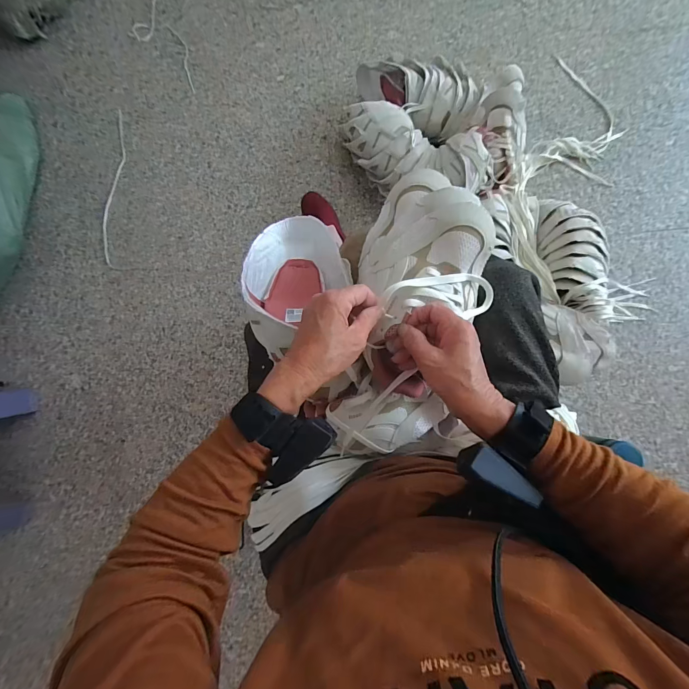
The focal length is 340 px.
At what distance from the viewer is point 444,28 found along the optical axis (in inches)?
38.47

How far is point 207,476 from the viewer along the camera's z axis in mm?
281

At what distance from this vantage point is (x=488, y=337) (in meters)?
0.431

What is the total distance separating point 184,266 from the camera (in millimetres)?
933

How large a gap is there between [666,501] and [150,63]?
4.869ft

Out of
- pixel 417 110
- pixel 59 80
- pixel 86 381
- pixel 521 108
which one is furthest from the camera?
pixel 59 80

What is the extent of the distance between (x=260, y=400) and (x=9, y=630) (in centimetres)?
118.7

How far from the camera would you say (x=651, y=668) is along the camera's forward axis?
0.184 meters

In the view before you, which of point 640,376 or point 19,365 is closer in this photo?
point 640,376

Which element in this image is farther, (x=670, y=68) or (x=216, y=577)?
(x=670, y=68)

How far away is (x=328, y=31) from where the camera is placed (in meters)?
1.001

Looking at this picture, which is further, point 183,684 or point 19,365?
point 19,365

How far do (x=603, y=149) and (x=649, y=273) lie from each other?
0.356 meters

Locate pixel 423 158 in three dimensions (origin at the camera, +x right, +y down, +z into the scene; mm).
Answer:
(185, -434, 780)

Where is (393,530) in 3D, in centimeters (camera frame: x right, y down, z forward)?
(5.0, 19.0, 34.3)

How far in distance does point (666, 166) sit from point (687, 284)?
0.321 m

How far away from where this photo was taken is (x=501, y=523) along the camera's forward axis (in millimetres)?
313

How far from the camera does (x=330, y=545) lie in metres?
0.371

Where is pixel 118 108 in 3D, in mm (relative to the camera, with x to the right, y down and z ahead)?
(-673, -703, 1001)

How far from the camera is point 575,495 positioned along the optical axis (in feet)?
0.927

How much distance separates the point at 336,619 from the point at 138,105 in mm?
1335

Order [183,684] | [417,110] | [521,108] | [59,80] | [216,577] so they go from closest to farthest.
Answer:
1. [183,684]
2. [216,577]
3. [521,108]
4. [417,110]
5. [59,80]

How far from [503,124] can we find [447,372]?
0.748m
